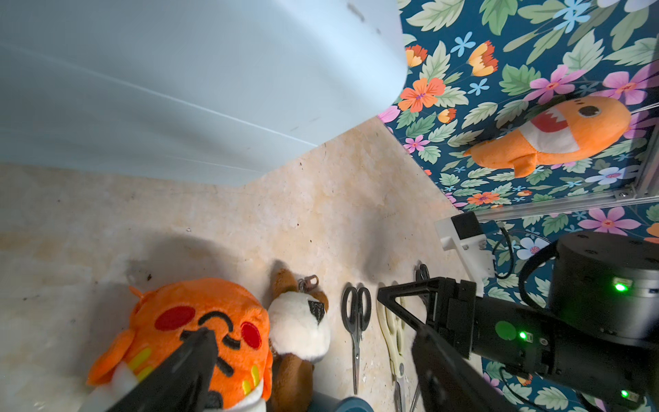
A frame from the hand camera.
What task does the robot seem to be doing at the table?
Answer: It seems to be picking up or sorting soft toys and hand tools on a table.
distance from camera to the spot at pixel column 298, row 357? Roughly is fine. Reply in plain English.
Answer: Depth: 19 cm.
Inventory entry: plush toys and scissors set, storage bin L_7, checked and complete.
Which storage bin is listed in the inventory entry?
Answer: The storage bin listed is L_7.
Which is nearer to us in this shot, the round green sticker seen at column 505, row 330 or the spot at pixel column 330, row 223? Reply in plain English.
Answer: The round green sticker seen at column 505, row 330, by the look of it.
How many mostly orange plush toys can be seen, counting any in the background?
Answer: Two mostly orange plush toys can be seen.
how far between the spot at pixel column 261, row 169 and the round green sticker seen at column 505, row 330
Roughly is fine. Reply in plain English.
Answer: Just about 23 cm.
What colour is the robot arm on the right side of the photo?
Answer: Black
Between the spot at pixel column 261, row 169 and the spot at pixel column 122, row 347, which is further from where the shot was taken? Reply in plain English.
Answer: The spot at pixel column 261, row 169 is the more distant one.
